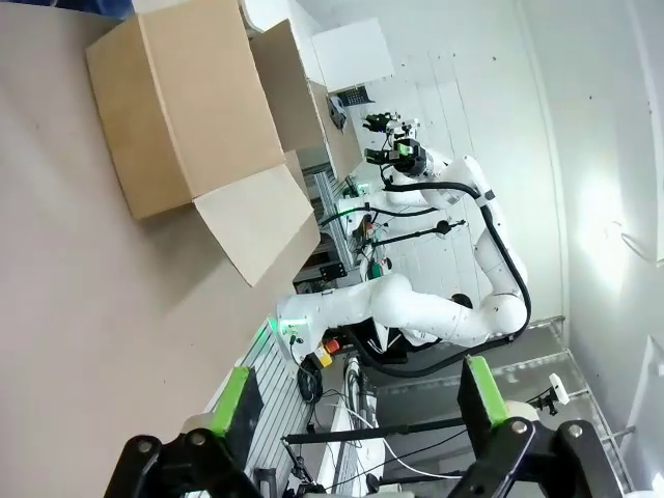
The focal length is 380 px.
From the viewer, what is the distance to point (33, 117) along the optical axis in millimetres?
296

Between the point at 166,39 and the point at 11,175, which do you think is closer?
the point at 11,175

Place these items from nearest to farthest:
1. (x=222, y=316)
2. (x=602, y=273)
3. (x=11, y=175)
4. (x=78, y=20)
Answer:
(x=11, y=175) < (x=78, y=20) < (x=222, y=316) < (x=602, y=273)

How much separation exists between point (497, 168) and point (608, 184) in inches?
42.02

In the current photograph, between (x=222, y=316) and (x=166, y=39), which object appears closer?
(x=166, y=39)

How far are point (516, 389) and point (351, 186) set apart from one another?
8.672ft

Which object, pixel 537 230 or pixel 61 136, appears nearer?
pixel 61 136

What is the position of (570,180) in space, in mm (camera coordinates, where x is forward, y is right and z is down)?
(2952, 2195, -689)

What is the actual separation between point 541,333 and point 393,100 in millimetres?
2989

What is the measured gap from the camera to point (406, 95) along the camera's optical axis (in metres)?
3.061

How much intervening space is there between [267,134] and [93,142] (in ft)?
0.796

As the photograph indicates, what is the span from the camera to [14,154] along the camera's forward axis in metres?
0.271

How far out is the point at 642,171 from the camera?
1.889m

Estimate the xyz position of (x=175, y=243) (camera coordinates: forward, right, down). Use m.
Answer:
(0.521, -0.229, -0.017)

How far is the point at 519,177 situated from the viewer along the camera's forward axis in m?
3.168

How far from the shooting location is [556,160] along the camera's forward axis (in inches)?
119.76

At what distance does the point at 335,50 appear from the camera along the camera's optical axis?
2.063m

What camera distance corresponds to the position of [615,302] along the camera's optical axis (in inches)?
100.57

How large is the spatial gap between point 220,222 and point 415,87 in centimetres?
305.2

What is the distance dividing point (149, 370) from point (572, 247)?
150.75 inches

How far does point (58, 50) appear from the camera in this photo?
325 mm

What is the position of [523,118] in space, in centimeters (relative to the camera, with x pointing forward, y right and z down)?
(295.9, 173.1, -122.9)

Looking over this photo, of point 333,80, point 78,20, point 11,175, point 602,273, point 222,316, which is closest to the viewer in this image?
point 11,175
